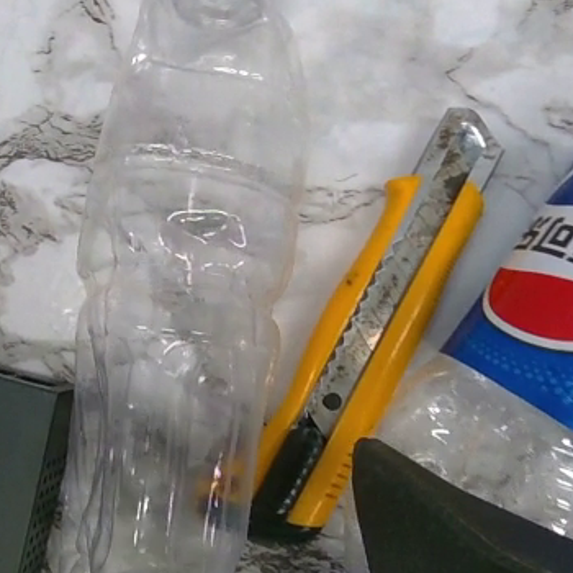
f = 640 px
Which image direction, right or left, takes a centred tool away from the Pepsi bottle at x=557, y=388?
left
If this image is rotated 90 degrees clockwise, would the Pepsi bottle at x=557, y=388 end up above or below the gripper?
below
